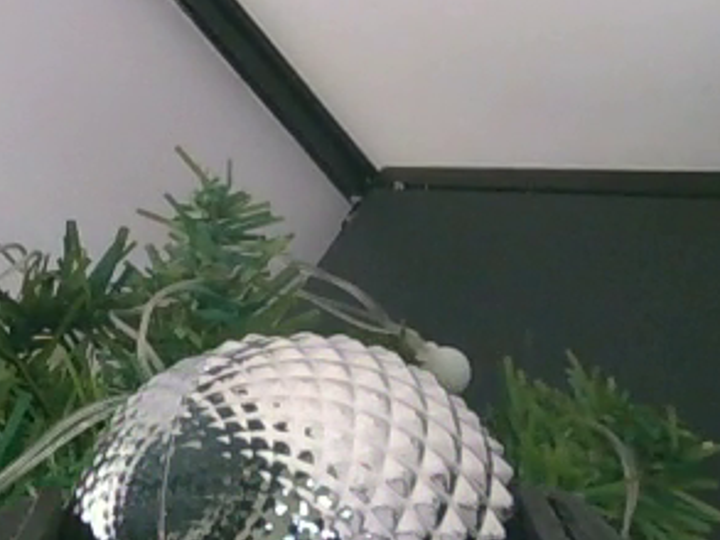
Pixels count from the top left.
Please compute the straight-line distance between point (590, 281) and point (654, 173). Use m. Close to 0.095 m.
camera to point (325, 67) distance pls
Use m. Its depth is about 0.773 m.
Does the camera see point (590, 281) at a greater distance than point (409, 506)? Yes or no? Yes.
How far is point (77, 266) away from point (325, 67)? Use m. Just about 0.583 m.
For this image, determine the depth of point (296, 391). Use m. Around 0.091 m.
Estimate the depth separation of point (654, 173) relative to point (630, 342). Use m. Depth difference is 0.087 m.
